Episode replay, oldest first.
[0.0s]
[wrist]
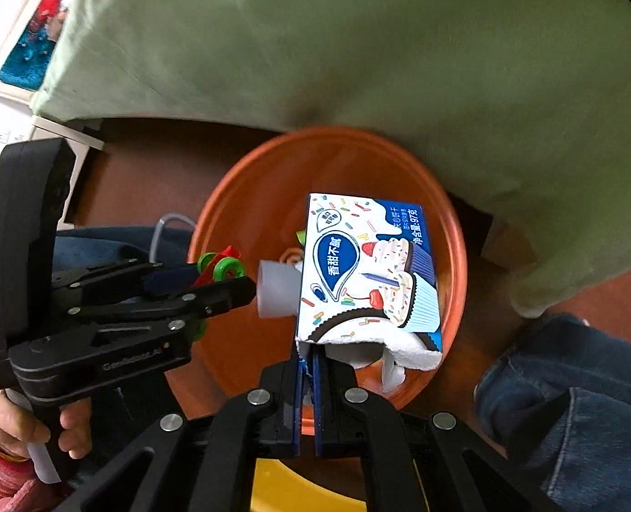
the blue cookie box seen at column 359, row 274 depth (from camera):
108 mm
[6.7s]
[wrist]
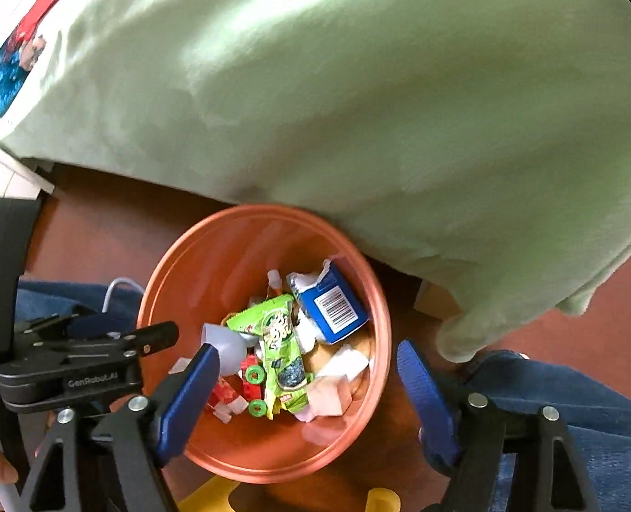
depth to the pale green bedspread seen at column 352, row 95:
86 mm
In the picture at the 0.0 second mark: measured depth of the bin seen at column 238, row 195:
253 mm
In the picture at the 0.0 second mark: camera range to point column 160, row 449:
49 mm
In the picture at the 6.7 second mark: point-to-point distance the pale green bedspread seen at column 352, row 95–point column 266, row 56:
36 mm
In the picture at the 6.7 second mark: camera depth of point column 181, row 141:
184 mm
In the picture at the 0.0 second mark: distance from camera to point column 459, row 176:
169 mm
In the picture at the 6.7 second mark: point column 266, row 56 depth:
84 mm
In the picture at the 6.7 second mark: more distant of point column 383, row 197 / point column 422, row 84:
Point column 383, row 197
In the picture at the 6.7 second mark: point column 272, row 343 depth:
280 mm
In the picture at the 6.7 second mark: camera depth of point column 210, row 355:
96 mm
